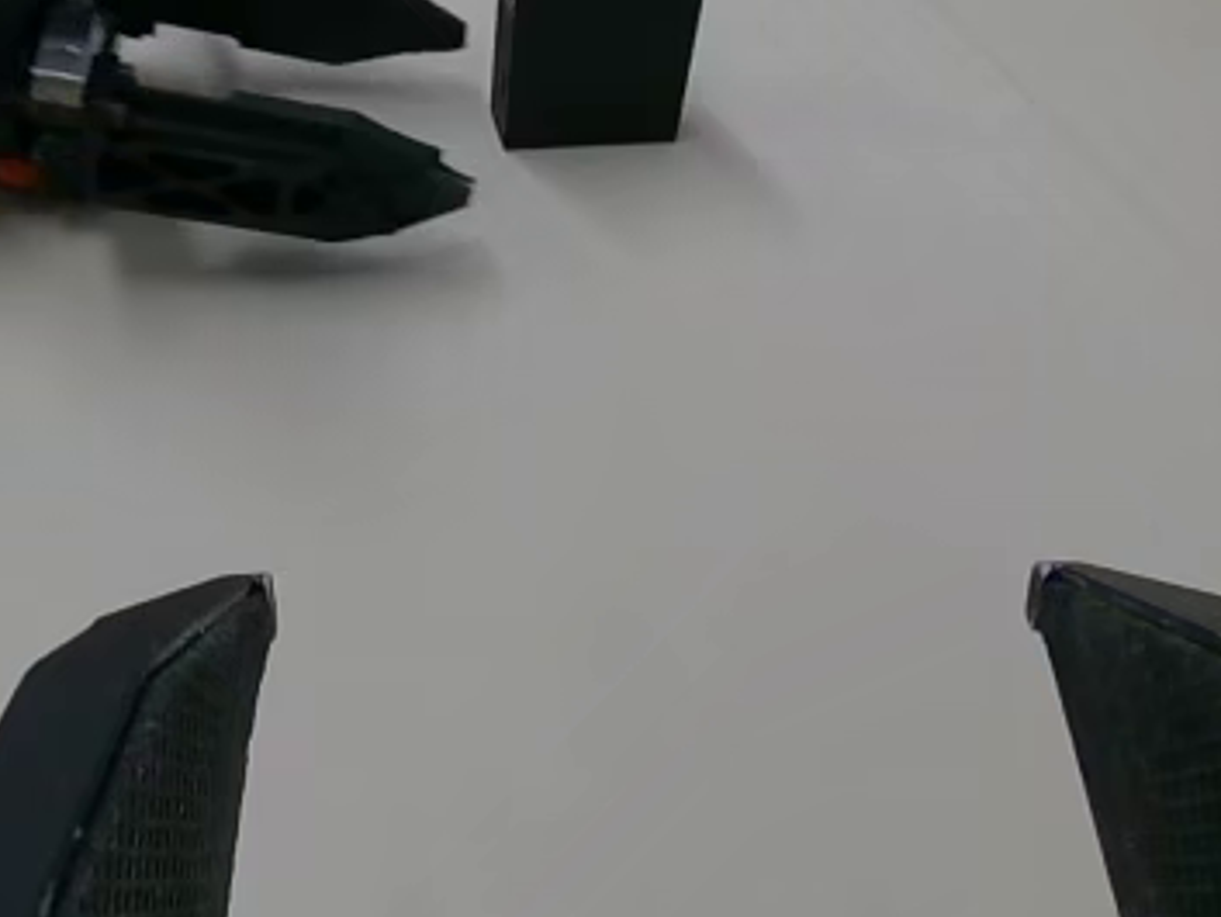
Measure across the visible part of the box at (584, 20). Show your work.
True size ~ 4.6 cm
Edge pixels: (496, 20), (696, 20)
Size in the image = 696 - 496 = 200 px
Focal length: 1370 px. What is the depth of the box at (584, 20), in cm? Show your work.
Depth = focal length * true size / size in the image = 1370 * 4.6 / 200 = 31.5 cm
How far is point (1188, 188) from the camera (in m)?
0.338
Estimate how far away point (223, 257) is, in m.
0.282
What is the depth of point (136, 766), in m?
0.072
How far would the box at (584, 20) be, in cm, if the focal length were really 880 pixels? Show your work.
Depth = focal length * true size / size in the image = 880 * 4.6 / 200 = 20.2 cm
